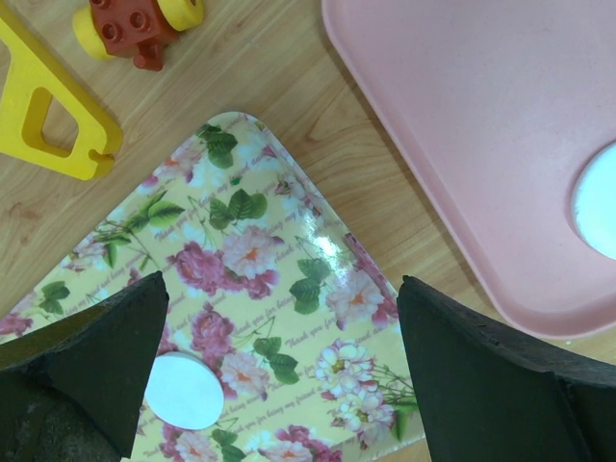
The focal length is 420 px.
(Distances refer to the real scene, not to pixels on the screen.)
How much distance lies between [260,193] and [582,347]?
19.2 cm

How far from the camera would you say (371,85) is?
0.209 meters

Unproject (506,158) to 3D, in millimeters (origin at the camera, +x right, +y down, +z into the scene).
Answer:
(96, -35, 207)

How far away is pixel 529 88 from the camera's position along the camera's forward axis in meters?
0.197

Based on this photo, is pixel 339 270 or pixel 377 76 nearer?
pixel 377 76

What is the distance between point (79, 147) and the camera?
0.230 metres

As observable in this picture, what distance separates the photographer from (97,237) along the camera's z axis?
0.818 feet

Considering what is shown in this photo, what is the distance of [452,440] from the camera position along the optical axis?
0.103m

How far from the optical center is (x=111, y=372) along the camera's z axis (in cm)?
9.8

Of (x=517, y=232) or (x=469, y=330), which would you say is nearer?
(x=469, y=330)

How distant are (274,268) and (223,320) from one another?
50mm

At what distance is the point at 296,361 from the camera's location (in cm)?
25.5

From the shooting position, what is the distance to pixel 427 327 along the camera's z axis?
0.121 m

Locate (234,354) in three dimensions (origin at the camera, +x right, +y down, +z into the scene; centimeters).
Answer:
(-4.7, 7.9, 26.2)

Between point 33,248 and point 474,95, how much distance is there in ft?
0.946

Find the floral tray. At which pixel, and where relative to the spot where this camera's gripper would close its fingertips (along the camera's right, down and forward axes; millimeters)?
[255,250], offset (-21, -7, 92)

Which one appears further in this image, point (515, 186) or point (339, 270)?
point (339, 270)

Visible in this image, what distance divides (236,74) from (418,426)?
0.225 metres
